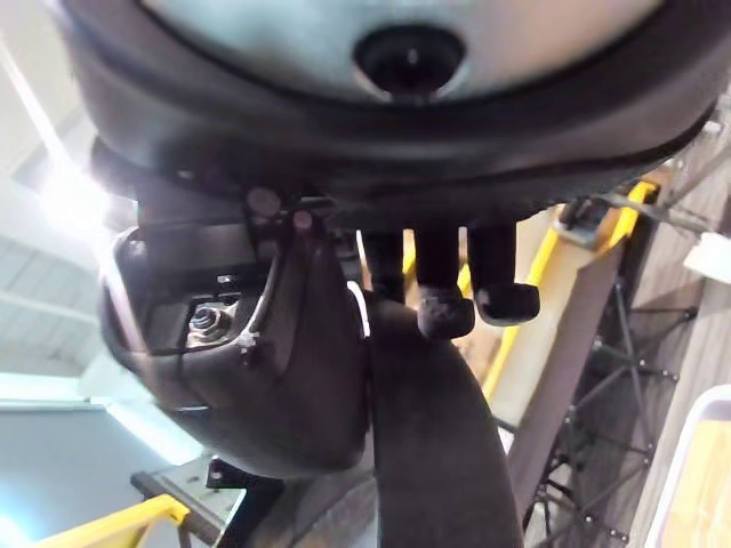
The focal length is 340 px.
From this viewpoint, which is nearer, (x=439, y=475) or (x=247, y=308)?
(x=247, y=308)

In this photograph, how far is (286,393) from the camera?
2.43 inches

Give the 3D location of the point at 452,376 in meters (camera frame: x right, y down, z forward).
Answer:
(0.023, 0.028, 0.098)

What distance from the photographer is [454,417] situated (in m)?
0.088

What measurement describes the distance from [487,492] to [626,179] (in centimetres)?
7.4

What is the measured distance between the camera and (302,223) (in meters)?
0.063

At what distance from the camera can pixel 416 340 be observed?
10.5 cm

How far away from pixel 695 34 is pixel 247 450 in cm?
9.5

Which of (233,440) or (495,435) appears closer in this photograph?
(233,440)

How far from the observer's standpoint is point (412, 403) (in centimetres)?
8.8

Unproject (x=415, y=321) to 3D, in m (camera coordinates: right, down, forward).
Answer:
(0.014, 0.014, 0.114)

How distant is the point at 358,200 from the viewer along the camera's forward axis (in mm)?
64

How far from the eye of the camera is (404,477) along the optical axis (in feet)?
0.258

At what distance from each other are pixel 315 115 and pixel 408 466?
75mm

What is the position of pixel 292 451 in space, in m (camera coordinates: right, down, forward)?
(-0.017, 0.037, 0.075)

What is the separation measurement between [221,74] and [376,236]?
0.086m

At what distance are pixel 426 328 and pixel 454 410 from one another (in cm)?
2.8

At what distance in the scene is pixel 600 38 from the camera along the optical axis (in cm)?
4.2

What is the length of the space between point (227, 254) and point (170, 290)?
11 mm

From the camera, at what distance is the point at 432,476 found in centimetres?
8.0

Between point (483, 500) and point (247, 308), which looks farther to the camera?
point (483, 500)
